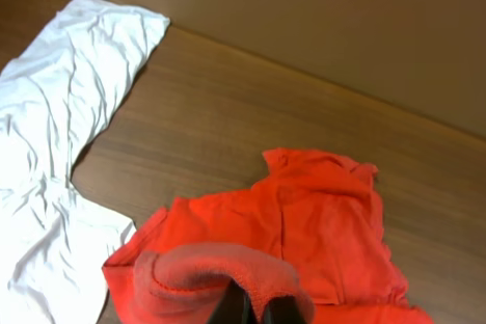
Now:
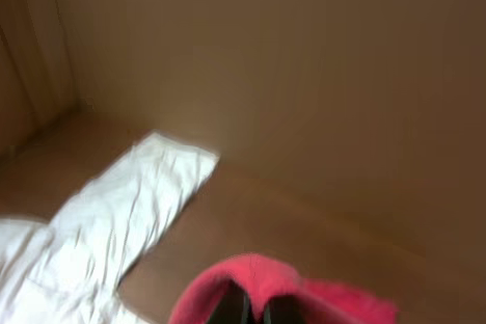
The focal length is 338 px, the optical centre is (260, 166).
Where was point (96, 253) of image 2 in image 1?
[35, 144]
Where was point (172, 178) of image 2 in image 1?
[114, 47]
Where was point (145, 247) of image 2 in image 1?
[95, 131]
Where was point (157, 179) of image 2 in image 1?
[94, 51]
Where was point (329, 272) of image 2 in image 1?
[306, 137]
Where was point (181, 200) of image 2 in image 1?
[129, 73]
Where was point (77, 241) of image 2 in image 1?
[9, 133]
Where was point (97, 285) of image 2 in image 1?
[44, 177]
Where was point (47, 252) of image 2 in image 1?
out of view
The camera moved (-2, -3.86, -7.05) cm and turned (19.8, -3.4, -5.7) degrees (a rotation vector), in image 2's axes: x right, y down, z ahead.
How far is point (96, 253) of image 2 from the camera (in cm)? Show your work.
Same point in image 1: (35, 144)
Lens distortion: small
Corrected for the turn = (35, 144) rotated by (-19.8, 3.4, 5.7) degrees = (55, 240)
Shift in x = 55 - 96 = -41 px
Pixels from centre = 55 - 260 = -205 px
Depth = (focal length * move right - pixels from centre * move ahead) / shift = (338 * (-2) - (-205) * (-7.05)) / (-41) = (-676 - 1445.25) / (-41) = -2121.25 / (-41) = 51.7 cm
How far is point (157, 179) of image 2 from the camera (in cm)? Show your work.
Same point in image 1: (94, 51)
Lens distortion: small
Corrected for the turn = (94, 51) rotated by (-19.8, 3.4, 5.7) degrees = (133, 160)
Shift in x = 133 - 157 = -24 px
Pixels from centre = 133 - 260 = -127 px
Depth = (focal length * move right - pixels from centre * move ahead) / shift = (338 * (-2) - (-127) * (-7.05)) / (-24) = (-676 - 895.35) / (-24) = -1571.35 / (-24) = 65.5 cm
